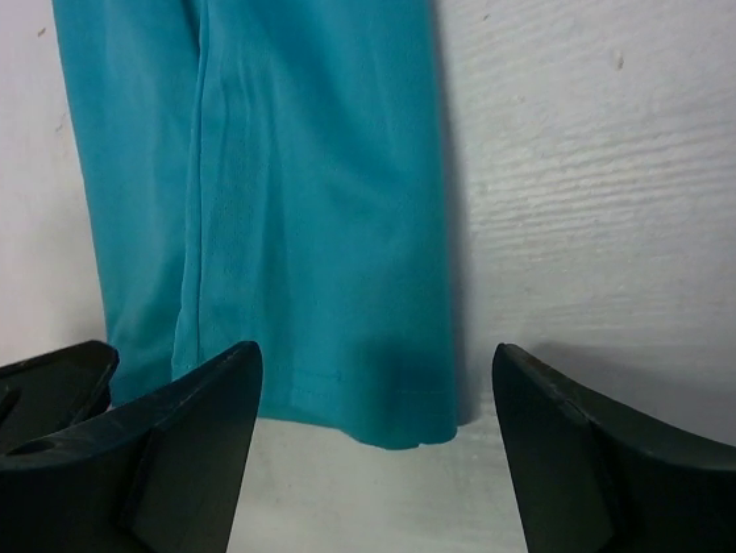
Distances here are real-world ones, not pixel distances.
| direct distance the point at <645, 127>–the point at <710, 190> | 0.9 in |
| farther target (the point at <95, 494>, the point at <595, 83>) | The point at <595, 83> |
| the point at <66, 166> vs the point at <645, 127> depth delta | 7.0 in |
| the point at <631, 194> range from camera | 5.4 in |
